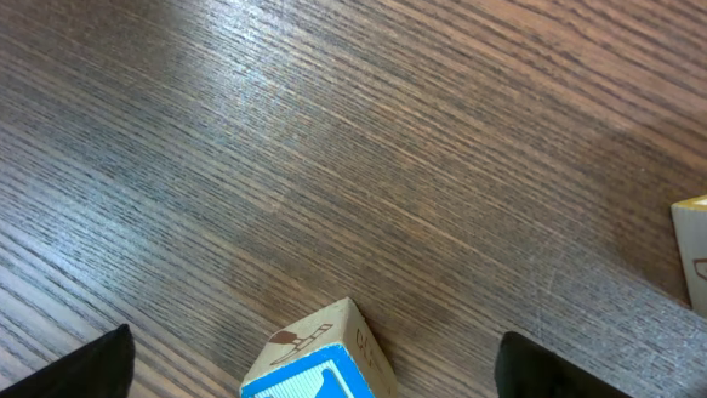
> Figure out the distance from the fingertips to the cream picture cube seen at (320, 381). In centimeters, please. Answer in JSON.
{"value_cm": 0.8}
